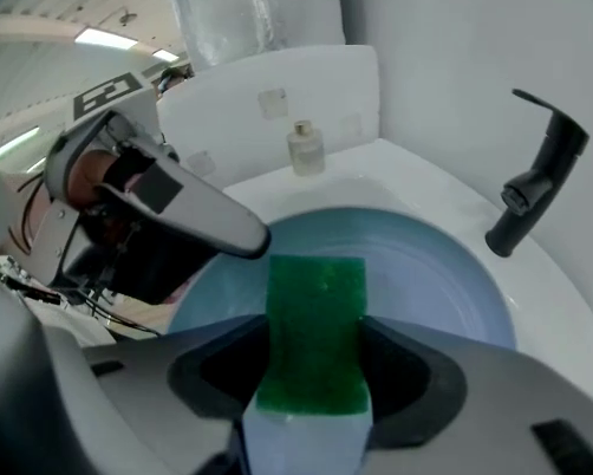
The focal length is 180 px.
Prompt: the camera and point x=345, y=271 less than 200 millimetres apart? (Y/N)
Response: Y

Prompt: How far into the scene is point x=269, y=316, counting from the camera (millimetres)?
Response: Point x=269, y=316 sits about 98 millimetres away.

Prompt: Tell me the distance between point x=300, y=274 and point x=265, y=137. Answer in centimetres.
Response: About 36.7 centimetres, straight-line.

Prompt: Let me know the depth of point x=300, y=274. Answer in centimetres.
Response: It's about 10.2 centimetres away.

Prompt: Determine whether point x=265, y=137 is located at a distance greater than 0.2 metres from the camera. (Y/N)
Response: Y

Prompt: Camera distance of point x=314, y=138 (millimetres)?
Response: About 292 millimetres from the camera.

